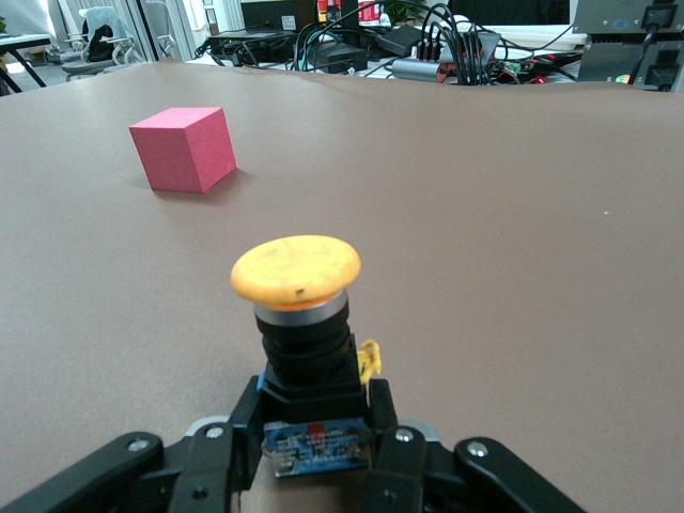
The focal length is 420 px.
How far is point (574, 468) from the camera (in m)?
0.15
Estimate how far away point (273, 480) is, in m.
0.15
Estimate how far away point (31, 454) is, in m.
0.17
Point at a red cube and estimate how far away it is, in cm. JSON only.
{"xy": [184, 146], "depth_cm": 34.6}
